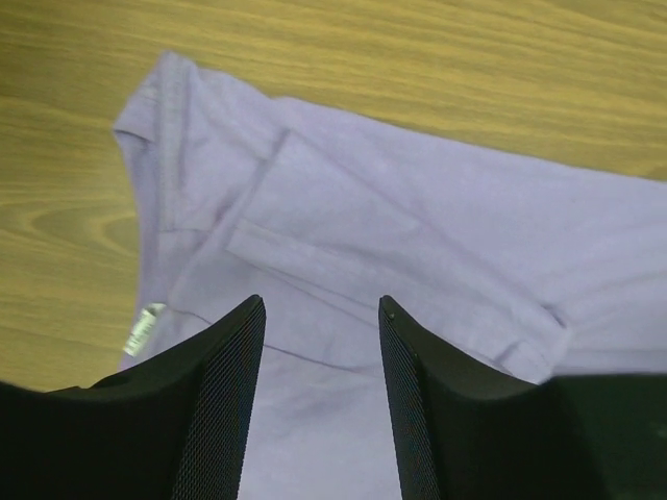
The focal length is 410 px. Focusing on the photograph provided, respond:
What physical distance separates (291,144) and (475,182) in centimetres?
10.6

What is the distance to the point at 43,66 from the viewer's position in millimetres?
204

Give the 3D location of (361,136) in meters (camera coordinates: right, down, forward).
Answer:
(0.013, -0.065, 0.223)

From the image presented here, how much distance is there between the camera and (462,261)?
234mm

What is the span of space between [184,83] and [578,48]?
0.221 metres

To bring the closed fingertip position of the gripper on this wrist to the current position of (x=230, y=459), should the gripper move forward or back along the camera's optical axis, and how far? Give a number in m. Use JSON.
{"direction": "back", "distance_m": 0.046}

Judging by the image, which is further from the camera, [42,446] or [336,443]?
[336,443]

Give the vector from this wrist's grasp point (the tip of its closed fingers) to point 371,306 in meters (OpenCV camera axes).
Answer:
(0.026, 0.013, 0.083)

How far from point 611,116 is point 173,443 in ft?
0.911

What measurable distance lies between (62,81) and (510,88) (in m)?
0.240

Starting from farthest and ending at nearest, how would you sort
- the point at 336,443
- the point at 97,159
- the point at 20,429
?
1. the point at 336,443
2. the point at 97,159
3. the point at 20,429

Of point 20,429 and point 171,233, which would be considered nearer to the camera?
point 20,429

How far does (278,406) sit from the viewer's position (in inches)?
9.17

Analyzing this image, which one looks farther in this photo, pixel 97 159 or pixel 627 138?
pixel 627 138

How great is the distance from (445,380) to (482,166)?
0.607ft

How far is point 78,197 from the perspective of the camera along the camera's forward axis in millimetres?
212

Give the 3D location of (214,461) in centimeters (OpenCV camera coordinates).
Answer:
(-2.7, 4.6, 9.0)

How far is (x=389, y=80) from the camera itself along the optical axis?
223mm

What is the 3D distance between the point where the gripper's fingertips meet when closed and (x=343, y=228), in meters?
0.084

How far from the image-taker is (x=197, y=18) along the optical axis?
210 mm

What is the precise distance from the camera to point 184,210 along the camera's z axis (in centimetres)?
21.8

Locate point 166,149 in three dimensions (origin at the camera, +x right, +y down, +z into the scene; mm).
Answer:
(-88, -55, 208)

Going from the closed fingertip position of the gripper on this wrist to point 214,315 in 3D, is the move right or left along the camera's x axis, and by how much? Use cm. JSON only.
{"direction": "left", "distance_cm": 6.2}

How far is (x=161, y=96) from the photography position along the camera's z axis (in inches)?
8.21

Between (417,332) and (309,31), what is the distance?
7.13 inches

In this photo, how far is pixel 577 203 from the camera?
23.9 centimetres

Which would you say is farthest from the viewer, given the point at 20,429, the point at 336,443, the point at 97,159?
the point at 336,443
